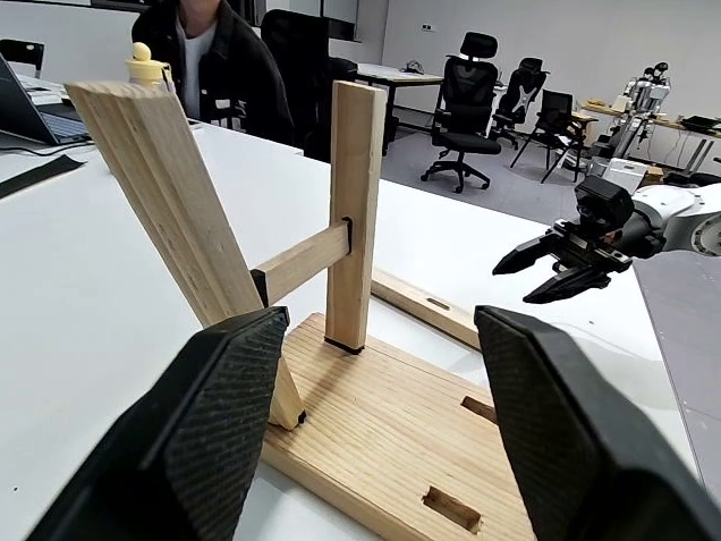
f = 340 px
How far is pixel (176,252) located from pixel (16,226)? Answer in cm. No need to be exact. 49 cm.
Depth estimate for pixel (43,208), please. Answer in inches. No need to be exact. 20 in.
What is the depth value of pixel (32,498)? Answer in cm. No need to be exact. 21 cm.
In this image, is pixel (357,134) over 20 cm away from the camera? Yes.
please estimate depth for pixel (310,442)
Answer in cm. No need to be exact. 24 cm.
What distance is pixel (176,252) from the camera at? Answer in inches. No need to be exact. 6 in.
